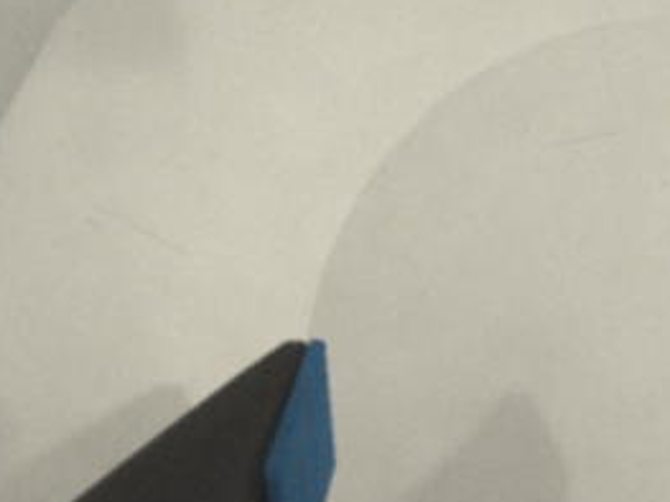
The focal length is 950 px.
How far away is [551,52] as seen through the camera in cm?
15.1

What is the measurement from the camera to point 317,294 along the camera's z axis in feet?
0.49

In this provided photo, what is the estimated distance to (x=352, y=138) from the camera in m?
0.15

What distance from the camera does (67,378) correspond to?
0.14 m

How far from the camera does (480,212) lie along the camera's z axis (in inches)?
5.82

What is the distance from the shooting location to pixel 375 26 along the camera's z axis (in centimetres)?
15.1

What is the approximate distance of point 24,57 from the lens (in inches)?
6.78

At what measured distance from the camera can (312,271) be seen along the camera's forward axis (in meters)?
0.15
